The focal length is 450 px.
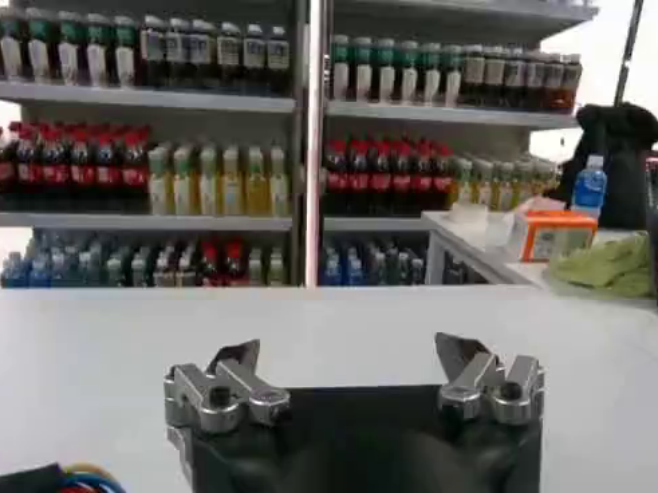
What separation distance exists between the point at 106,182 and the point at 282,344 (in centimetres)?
104.4

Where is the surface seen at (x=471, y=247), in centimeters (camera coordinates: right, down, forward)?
(32.3, 0.2, 99.9)

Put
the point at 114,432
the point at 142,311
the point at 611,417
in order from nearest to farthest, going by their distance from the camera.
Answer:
the point at 114,432, the point at 611,417, the point at 142,311

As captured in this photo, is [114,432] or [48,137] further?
[48,137]

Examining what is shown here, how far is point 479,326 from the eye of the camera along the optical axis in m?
0.591

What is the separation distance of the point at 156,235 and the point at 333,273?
656 mm

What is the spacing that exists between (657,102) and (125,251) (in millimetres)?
2498

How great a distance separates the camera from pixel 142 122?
158.5 centimetres

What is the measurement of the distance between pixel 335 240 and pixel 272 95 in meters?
0.566

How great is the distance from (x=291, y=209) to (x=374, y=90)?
46.0 cm

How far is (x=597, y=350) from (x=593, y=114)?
0.986 metres

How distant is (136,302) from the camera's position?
1.999 feet

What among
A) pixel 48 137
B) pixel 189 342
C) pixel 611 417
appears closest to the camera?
pixel 611 417

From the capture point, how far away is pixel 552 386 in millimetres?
460

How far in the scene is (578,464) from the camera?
352mm

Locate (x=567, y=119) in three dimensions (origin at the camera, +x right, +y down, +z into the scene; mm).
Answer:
(807, -428, 1478)

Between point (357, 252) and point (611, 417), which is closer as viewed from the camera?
point (611, 417)

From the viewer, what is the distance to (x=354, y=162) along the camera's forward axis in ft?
4.690

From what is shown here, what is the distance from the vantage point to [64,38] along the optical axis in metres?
1.250

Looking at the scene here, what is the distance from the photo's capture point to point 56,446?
347mm

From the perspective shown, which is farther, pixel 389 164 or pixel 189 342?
pixel 389 164

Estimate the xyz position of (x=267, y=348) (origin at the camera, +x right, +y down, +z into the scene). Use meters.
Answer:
(-0.070, 0.117, 0.506)

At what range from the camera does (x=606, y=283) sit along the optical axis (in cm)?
73.8
